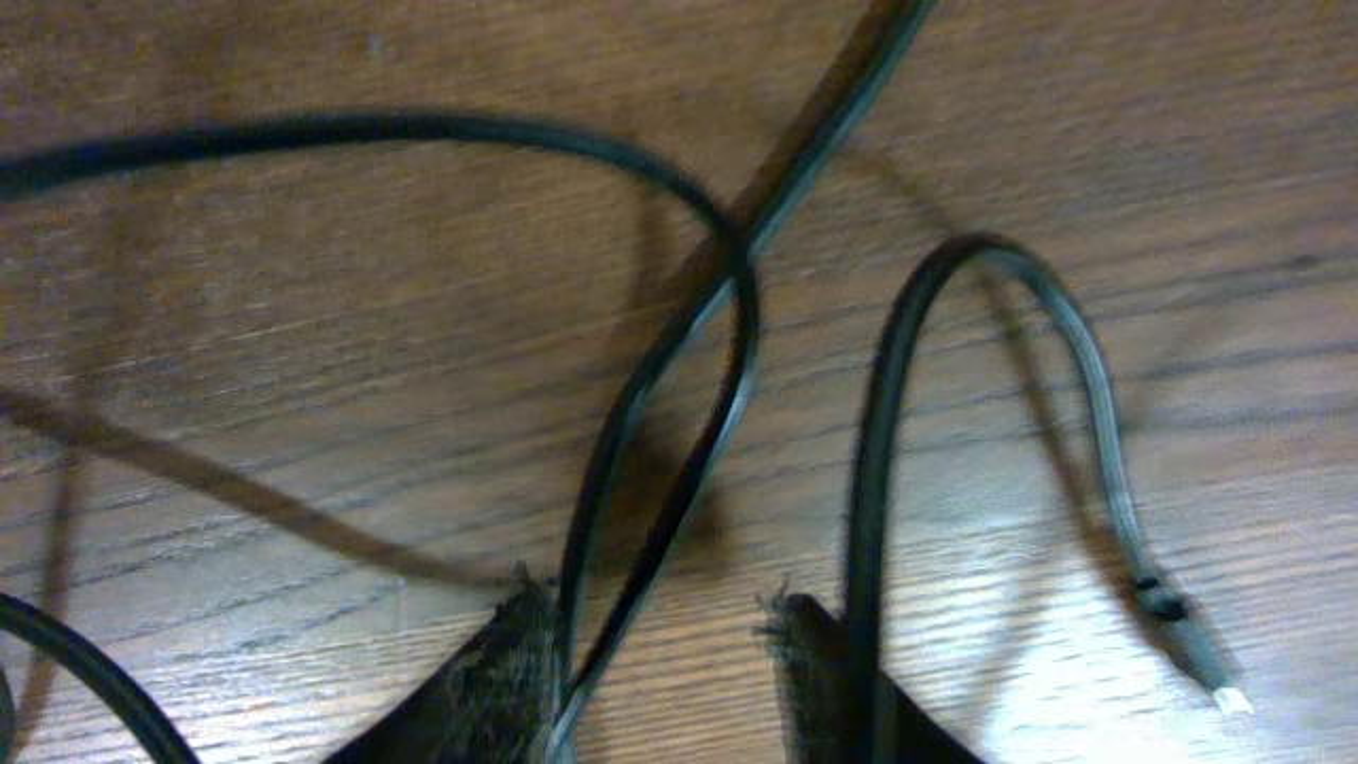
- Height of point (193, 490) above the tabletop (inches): 0.0
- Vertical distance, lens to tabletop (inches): 3.9
